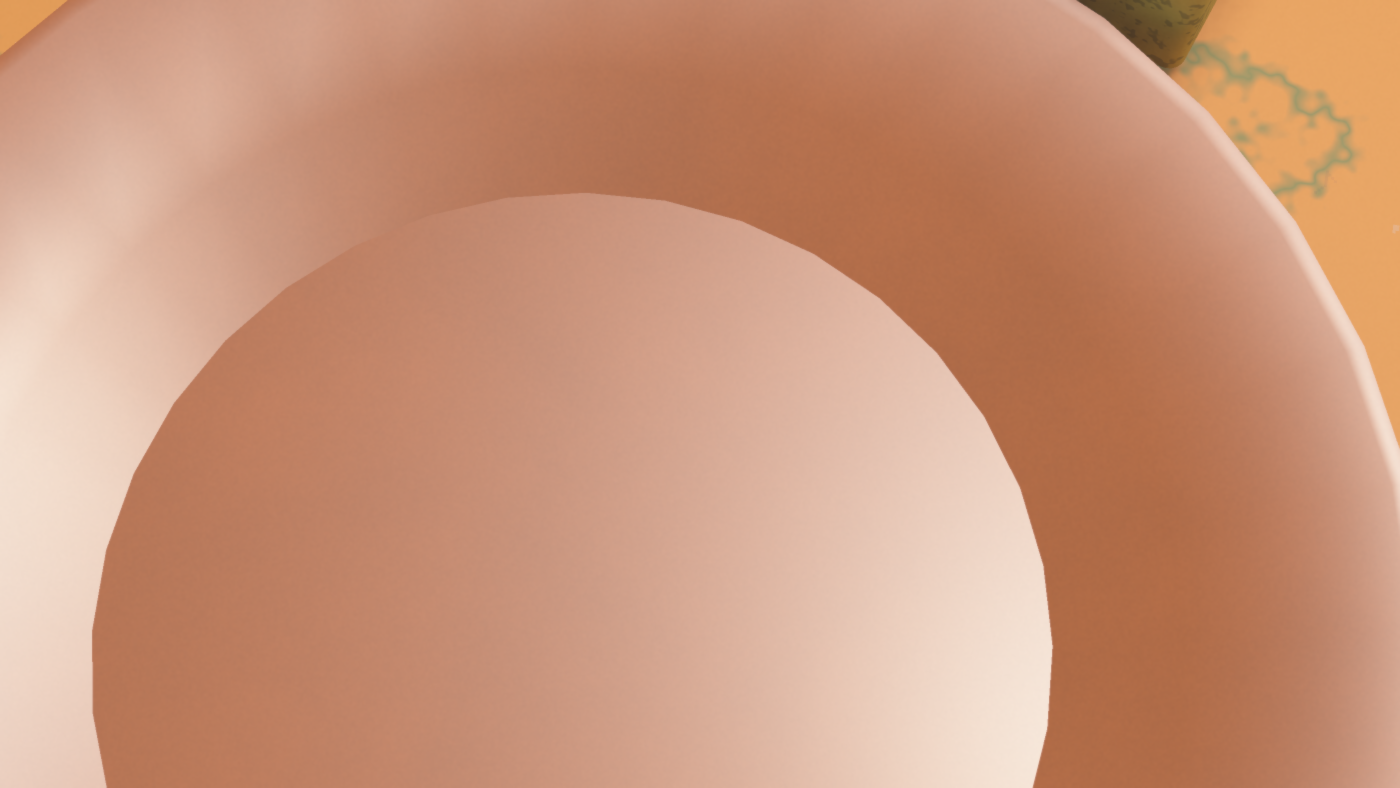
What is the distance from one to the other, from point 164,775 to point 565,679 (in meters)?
0.061

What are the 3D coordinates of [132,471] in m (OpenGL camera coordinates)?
(-0.087, -0.012, -0.430)

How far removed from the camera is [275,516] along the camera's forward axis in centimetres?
42.8

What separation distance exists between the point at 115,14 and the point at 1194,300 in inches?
6.78

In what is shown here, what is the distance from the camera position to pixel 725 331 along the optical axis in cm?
43.8

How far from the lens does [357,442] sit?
43.2 cm

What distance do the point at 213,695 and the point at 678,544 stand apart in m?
0.073

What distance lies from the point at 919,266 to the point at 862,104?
1.07 inches

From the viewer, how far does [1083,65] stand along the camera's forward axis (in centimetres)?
43.6

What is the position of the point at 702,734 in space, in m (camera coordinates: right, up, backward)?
(0.000, -0.051, -0.418)

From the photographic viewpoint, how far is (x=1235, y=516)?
420 millimetres

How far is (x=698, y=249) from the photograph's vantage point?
442 mm

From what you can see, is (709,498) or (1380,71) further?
(1380,71)

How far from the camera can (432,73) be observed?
444 millimetres

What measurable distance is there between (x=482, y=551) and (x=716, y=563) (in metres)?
0.036

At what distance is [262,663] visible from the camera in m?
0.421

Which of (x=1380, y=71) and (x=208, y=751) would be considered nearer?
(x=208, y=751)

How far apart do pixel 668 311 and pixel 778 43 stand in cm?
4.6

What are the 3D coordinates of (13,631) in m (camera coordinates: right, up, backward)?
(-0.102, -0.035, -0.418)

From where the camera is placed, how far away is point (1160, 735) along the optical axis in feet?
1.357
